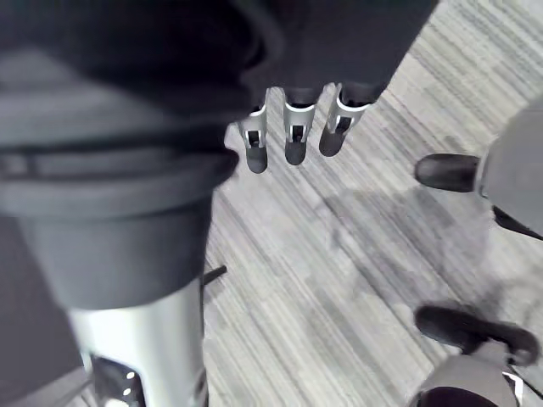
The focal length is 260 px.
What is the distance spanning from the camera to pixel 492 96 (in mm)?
514

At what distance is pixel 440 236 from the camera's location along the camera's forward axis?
562mm

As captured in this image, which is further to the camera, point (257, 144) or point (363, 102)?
point (257, 144)

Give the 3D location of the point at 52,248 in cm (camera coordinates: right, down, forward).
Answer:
(-4.3, 0.7, 5.2)

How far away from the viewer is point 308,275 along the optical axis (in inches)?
27.34

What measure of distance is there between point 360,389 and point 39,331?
2.257 ft

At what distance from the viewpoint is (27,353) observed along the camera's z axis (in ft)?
1.131

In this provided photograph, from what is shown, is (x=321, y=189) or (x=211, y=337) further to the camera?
(x=211, y=337)

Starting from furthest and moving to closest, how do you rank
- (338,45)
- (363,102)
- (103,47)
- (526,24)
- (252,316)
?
(252,316), (526,24), (363,102), (338,45), (103,47)

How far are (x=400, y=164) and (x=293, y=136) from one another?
523mm

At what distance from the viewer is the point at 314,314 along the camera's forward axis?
2.269 ft

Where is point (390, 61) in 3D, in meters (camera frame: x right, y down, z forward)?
(0.040, -0.048, 0.081)

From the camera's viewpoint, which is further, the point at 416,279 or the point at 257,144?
the point at 416,279

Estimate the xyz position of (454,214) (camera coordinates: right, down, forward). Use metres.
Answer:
(0.407, 0.003, 0.550)

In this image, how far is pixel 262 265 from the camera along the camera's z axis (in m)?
0.757

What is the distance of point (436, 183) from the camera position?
0.544 metres

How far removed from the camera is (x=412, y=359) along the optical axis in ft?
1.937

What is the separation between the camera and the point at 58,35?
0.122 ft

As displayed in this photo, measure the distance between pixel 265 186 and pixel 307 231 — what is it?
177mm

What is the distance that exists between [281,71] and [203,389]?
100 mm

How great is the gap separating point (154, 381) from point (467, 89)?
71.6 centimetres

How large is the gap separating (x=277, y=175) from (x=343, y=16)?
66.2 centimetres

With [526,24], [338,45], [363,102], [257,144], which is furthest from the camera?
[526,24]
